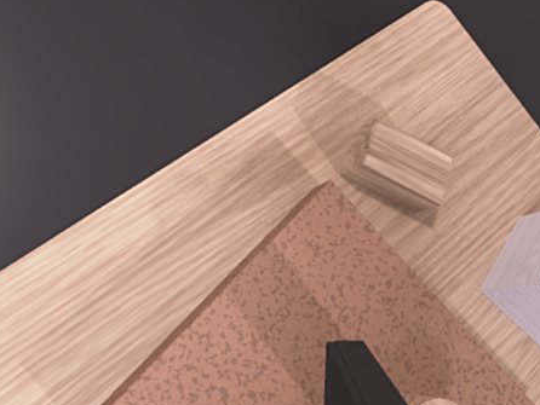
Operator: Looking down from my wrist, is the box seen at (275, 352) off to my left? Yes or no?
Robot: No.
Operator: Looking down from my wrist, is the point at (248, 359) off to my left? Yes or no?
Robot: No.
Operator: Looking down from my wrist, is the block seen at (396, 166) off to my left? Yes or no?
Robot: No.
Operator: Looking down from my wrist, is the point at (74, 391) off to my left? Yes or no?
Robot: Yes.
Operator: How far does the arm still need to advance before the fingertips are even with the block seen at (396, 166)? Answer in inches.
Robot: Approx. 10.9in.
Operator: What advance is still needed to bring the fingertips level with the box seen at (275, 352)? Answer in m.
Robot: Approx. 0.203m.
